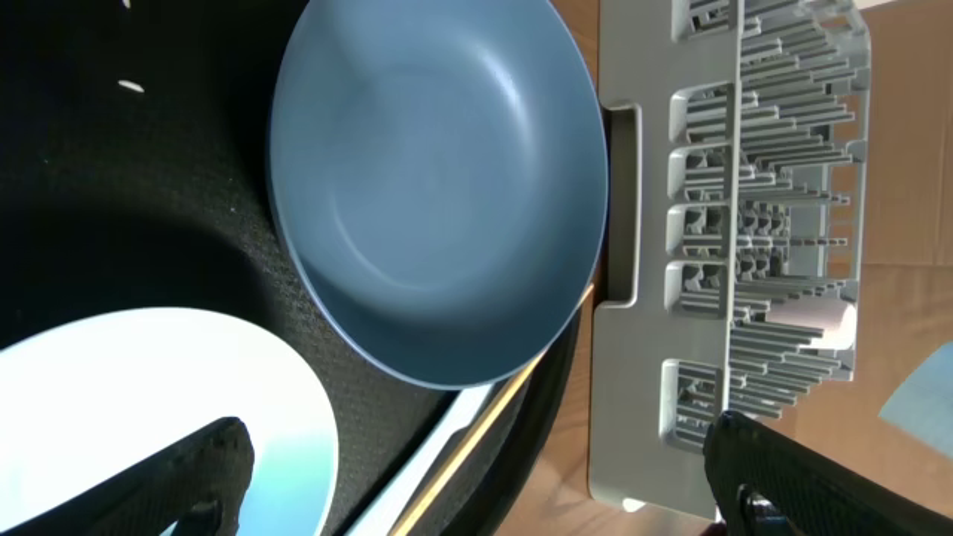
You're looking through the wrist camera. How would you move to aim straight at the wooden chopstick @ (x=435, y=486)? Tell me briefly.
Just 2.4 cm to the left and 15.1 cm down.

How far is the wooden chopstick @ (x=435, y=486) from me, looking through this camera? Tell me briefly.
It's roughly 26.4 cm from the lens.

